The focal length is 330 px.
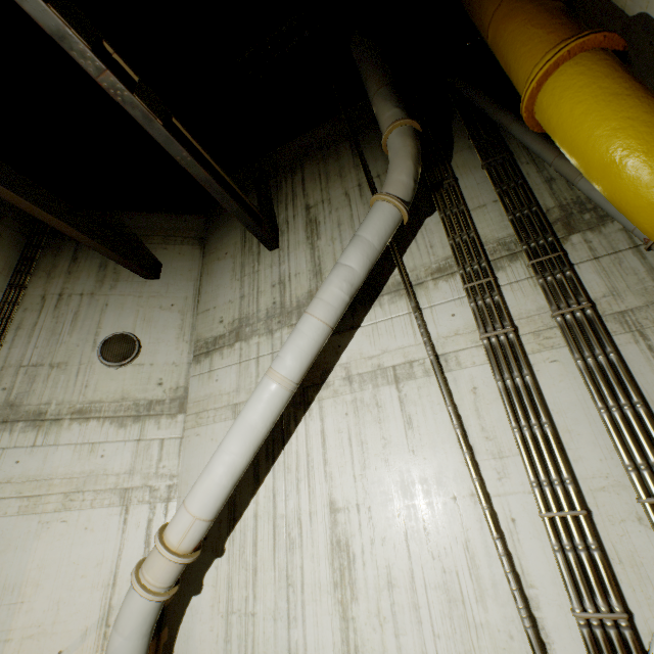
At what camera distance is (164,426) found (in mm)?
6461

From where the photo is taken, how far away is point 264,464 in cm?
542

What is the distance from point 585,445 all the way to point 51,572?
7894 millimetres

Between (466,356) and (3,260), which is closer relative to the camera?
(466,356)

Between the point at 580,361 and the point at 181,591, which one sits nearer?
the point at 580,361

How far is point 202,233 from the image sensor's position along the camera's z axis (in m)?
8.88

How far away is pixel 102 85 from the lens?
4316 millimetres

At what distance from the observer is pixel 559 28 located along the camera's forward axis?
11.5ft

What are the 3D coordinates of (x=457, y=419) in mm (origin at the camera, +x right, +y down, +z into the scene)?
(1709, 1213, 4289)

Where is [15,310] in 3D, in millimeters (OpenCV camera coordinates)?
(-6713, -364, 7055)

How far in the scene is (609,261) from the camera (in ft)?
14.2

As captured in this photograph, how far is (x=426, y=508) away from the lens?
4168 millimetres

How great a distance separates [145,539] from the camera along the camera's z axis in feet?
18.3

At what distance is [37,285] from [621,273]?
10.9 metres

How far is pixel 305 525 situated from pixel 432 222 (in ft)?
17.5

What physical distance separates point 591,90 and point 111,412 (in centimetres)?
849

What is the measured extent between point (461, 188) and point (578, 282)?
102 inches

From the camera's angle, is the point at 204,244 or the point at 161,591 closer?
the point at 161,591

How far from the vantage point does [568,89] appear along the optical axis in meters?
3.28

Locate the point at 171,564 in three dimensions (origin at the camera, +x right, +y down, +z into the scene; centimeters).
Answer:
(-198, 301, 414)

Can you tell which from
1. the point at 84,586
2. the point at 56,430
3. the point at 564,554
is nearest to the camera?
the point at 564,554

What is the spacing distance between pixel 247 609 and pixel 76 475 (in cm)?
382

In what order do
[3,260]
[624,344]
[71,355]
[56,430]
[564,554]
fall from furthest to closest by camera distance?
[3,260] → [71,355] → [56,430] → [624,344] → [564,554]
